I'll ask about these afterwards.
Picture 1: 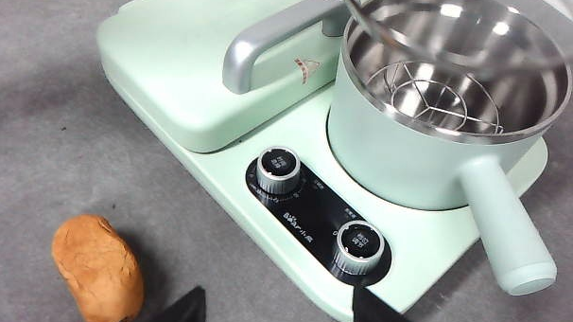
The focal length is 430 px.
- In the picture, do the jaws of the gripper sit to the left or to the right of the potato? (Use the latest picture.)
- right
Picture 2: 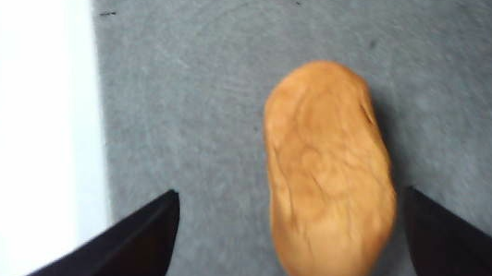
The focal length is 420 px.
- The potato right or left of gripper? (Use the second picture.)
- right
